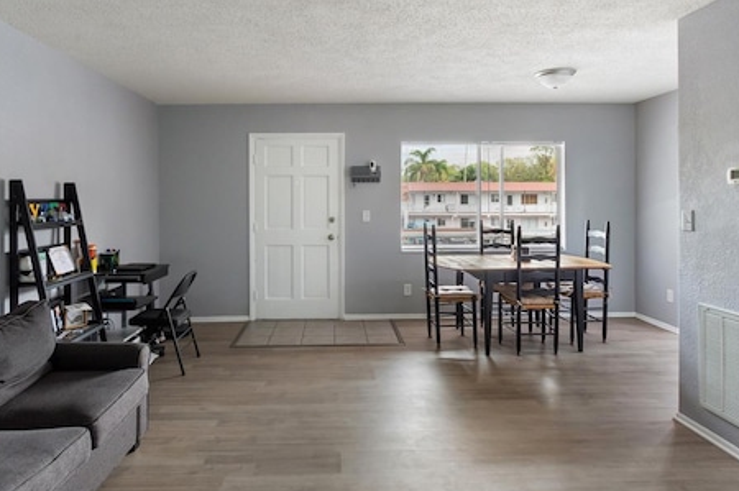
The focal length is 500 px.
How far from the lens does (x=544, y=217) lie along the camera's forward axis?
5.92 metres

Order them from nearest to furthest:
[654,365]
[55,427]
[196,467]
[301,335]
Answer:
[55,427] < [196,467] < [654,365] < [301,335]

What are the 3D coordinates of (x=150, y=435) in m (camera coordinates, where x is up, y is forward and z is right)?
(-1.08, 2.80, -1.25)

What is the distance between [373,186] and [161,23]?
3050 millimetres

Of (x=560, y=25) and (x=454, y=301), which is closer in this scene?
(x=560, y=25)

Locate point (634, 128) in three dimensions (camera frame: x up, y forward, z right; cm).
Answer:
(131, 581, 297)

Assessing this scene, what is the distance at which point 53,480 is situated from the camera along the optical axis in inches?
68.0

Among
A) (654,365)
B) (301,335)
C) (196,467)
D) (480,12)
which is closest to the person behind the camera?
(196,467)

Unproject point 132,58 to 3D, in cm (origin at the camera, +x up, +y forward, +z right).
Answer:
(142, 371, -180)

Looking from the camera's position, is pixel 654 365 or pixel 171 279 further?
pixel 171 279

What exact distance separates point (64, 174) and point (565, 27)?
11.8 feet

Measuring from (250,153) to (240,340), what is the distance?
2.08m

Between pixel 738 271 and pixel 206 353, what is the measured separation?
3854 millimetres

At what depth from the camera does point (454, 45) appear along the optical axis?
11.7ft

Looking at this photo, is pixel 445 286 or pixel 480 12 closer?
pixel 480 12

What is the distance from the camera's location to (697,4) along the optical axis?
114 inches

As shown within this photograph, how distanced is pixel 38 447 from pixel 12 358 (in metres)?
0.73

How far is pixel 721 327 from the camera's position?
2.80 metres

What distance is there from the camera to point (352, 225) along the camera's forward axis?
18.7 feet

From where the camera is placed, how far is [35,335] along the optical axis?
250 cm

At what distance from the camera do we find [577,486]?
2368mm

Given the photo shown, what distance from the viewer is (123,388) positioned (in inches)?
95.3

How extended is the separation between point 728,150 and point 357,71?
2.65 m
